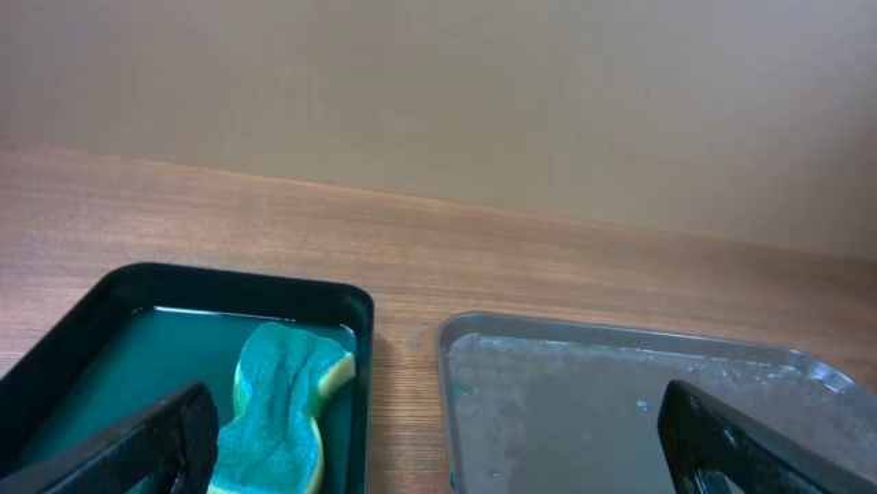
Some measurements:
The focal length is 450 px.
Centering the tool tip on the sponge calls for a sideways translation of 88 mm to the left.
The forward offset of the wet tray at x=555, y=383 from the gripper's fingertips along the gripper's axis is 199 mm.
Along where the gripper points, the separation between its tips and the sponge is 145 mm.
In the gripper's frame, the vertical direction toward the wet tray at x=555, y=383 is down.
